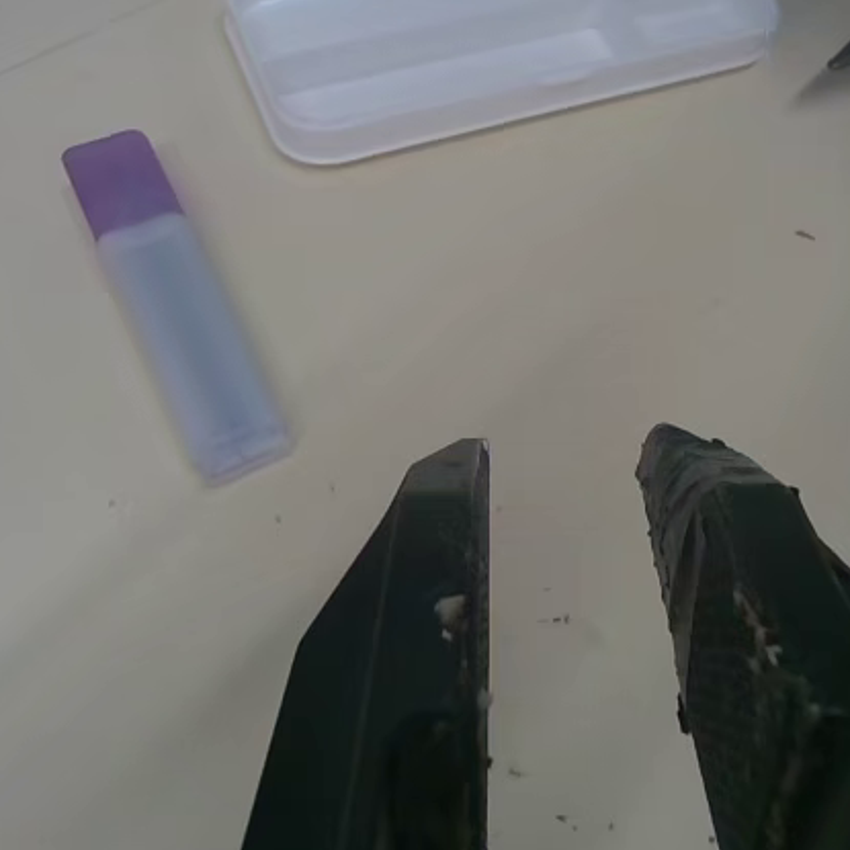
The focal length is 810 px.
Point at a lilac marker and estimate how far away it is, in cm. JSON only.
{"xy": [179, 306], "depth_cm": 22.0}
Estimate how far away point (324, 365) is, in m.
0.23
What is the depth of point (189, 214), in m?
0.25
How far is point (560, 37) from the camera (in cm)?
30.5
